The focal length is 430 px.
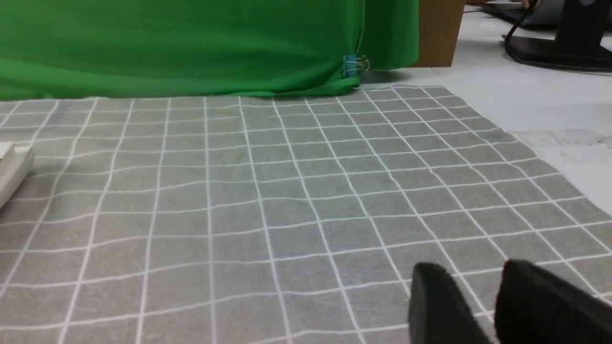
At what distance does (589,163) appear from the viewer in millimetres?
505

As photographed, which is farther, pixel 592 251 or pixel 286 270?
pixel 592 251

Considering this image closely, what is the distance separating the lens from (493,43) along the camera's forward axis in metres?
0.922

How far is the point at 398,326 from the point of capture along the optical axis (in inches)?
11.56

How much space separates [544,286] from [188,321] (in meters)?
0.239

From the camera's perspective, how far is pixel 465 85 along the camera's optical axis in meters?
0.702

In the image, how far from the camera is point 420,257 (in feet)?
1.157

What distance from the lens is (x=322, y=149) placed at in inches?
19.52

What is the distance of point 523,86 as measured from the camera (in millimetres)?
715

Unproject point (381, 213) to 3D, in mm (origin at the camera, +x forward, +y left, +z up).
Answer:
(400, -69, -34)

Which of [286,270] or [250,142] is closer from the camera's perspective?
[286,270]

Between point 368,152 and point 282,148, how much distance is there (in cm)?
9.8

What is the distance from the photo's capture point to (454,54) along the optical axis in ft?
2.763

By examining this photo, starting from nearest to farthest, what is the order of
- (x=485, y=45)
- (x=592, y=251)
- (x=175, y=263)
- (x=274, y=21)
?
(x=175, y=263) → (x=592, y=251) → (x=274, y=21) → (x=485, y=45)

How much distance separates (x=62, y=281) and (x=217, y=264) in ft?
0.353

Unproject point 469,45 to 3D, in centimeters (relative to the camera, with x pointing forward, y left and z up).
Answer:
(89.6, -33.7, 27.0)

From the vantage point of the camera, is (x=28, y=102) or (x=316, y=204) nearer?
(x=316, y=204)

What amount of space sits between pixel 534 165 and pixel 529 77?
325 millimetres

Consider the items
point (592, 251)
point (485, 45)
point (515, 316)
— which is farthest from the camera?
point (485, 45)

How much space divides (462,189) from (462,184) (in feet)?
0.036

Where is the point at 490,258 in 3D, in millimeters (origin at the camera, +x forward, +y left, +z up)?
(357, -151, -68)

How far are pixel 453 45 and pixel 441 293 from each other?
73.5cm

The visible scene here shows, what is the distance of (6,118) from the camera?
509 millimetres
